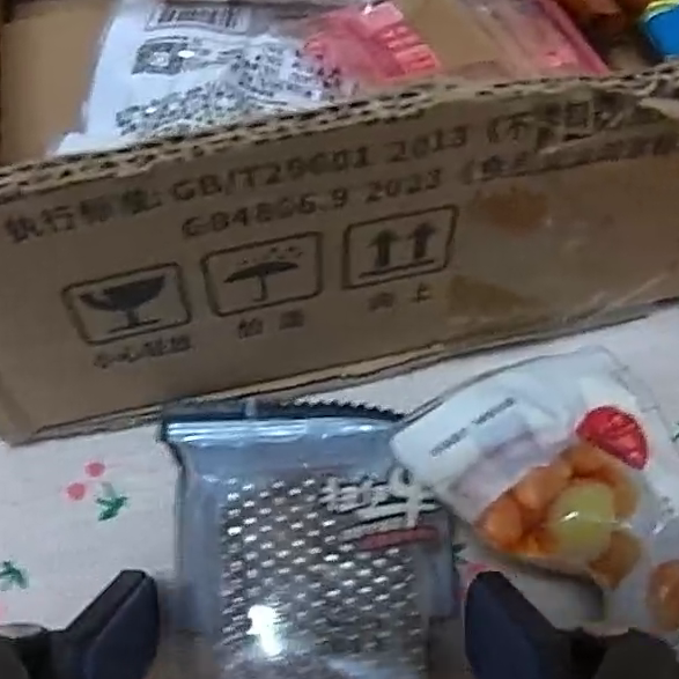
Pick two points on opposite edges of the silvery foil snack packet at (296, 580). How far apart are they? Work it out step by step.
Physical span ≈ 4.7 cm
Edge pixels: (178, 591), (450, 568)
Apparent span = √((450 - 178)² + (591 - 568)²) = 273 px
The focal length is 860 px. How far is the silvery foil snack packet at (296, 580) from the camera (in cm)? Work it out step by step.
Depth = focal length · physical span / apparent span = 860 · 4.7 / 273 = 14.8 cm
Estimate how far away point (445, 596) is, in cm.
14.3
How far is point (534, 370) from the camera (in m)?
0.170
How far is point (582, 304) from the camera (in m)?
0.181
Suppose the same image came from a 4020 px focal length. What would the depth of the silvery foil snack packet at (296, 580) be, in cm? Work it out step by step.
Depth = focal length · physical span / apparent span = 4020 · 4.7 / 273 = 69.2 cm
